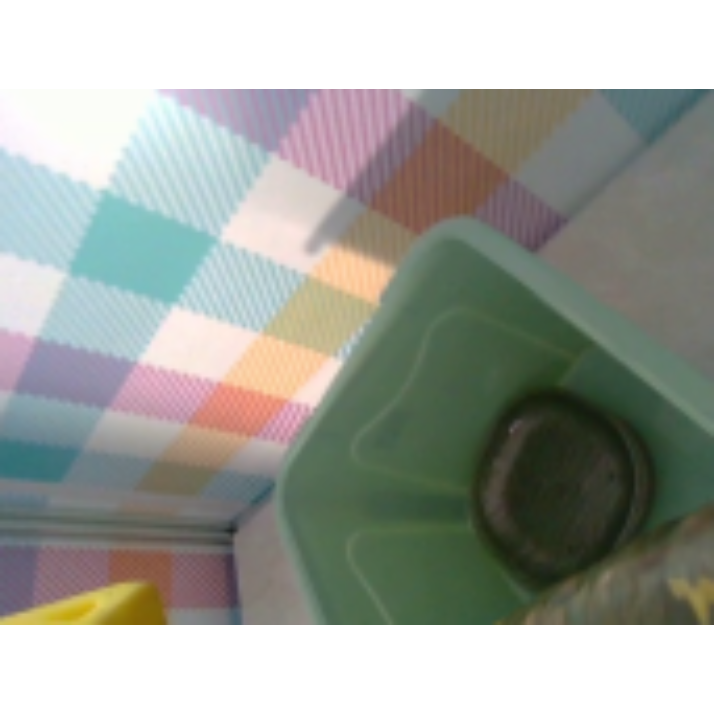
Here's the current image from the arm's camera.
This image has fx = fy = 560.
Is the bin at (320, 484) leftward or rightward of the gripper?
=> left
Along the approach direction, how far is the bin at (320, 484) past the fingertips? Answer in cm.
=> 28.6
